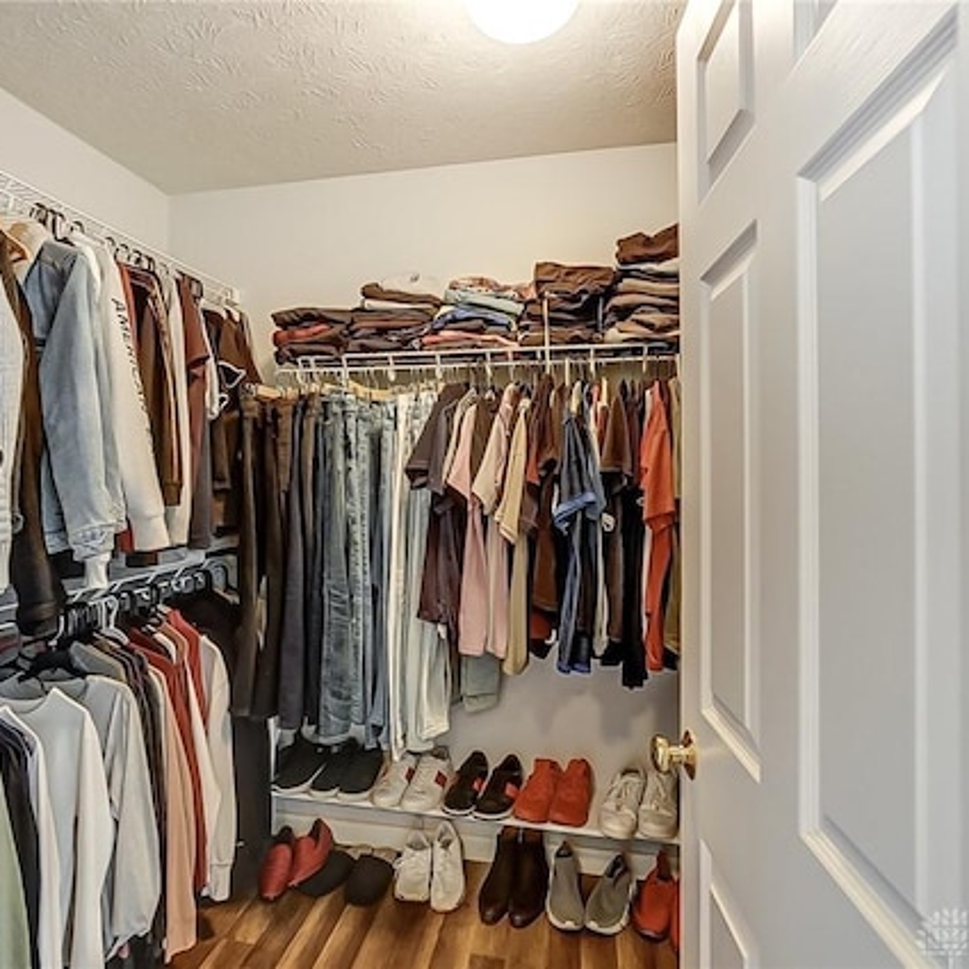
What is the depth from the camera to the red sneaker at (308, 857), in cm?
220.7
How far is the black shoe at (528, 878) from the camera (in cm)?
205.1
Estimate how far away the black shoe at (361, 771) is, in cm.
229.7
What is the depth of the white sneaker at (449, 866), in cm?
208.0
